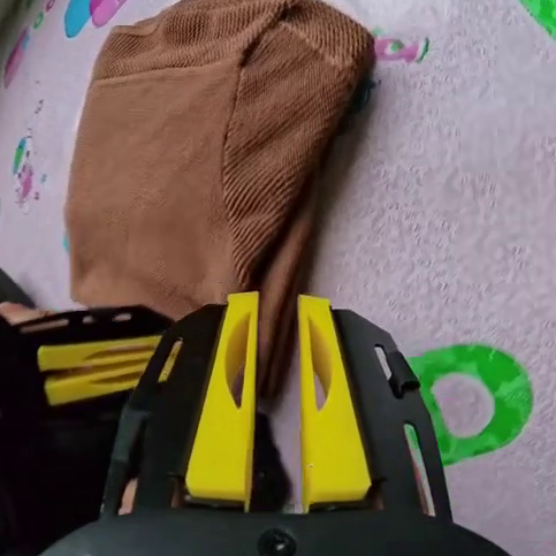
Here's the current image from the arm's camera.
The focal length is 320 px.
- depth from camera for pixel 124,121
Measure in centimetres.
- Looks like 21.8cm.
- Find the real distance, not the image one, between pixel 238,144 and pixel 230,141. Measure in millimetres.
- 6mm
